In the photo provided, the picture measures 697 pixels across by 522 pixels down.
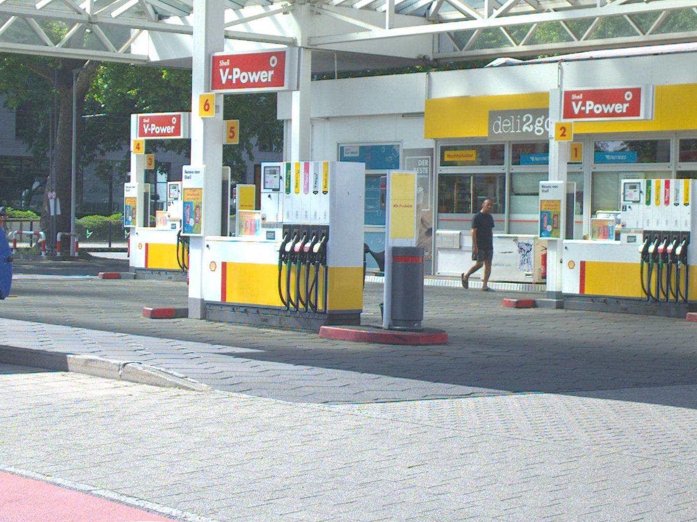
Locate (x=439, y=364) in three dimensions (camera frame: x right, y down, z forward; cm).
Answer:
(84, 95, 1553)

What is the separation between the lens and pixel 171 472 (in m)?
9.09

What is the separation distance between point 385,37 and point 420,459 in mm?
26254

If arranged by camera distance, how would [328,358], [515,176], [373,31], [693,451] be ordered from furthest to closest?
1. [373,31]
2. [515,176]
3. [328,358]
4. [693,451]

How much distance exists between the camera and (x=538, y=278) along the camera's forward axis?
31.8 meters

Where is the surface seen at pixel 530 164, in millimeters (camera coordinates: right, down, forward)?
(3565, -1881, 33150)

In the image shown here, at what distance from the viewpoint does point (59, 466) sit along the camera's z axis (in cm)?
914

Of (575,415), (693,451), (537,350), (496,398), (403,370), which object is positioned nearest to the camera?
(693,451)

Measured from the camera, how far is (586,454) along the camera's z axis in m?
9.45

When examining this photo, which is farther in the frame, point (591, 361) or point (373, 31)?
point (373, 31)

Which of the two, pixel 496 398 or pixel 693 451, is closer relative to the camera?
pixel 693 451

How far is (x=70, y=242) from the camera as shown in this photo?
46.1m

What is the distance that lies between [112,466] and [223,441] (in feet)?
3.13

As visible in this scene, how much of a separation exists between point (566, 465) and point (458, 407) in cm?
258

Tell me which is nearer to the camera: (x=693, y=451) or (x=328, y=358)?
(x=693, y=451)

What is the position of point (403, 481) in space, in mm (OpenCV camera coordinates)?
(280, 1121, 8623)

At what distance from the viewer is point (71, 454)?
9.51 meters

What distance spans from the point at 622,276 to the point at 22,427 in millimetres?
15332

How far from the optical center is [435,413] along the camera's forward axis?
1139cm

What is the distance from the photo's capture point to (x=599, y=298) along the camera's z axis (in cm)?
2494

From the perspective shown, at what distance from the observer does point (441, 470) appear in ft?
29.7

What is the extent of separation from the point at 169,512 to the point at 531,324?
14.4 m

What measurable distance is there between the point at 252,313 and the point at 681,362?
18.2 ft
